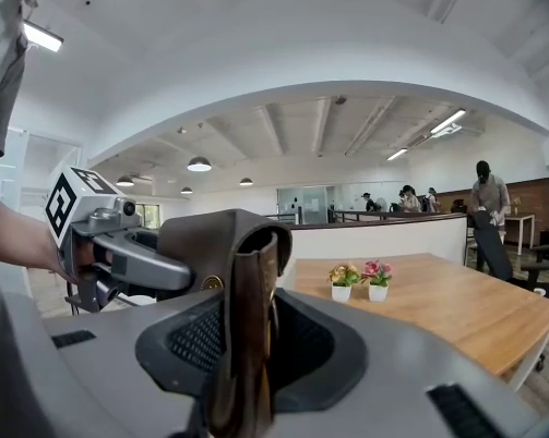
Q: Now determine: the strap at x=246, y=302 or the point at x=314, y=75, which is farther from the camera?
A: point at x=314, y=75
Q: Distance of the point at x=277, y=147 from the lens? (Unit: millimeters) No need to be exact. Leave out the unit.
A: 5463
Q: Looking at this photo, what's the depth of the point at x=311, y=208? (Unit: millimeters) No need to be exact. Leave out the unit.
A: 5828
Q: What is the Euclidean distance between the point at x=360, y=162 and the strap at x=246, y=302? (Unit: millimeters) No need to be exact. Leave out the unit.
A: 6443
